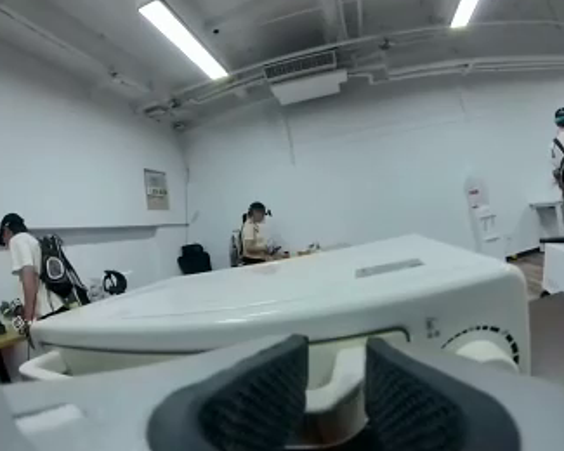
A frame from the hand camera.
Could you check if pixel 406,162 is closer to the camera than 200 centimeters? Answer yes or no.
No.
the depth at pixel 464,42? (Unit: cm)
263.2 centimeters.
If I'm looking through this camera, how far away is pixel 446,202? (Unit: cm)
308.9 centimeters.
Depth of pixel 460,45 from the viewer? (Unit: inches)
104.6 inches.
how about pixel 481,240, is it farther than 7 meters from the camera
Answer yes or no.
No.
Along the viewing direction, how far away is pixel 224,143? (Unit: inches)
162.5 inches.
